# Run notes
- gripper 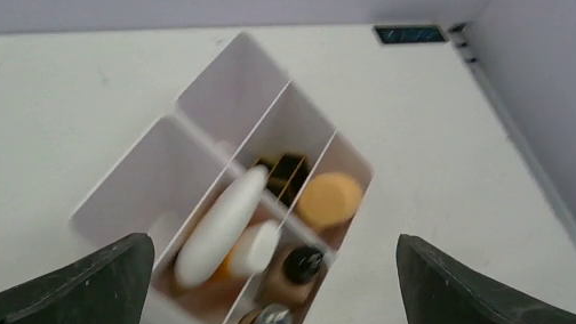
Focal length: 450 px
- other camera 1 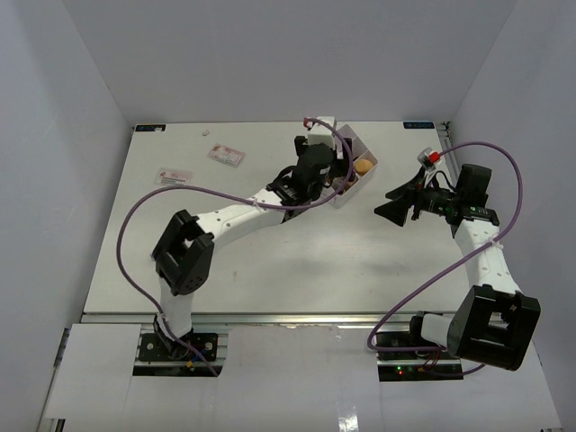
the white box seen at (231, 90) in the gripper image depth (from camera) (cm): 34
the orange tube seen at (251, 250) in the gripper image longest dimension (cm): 4
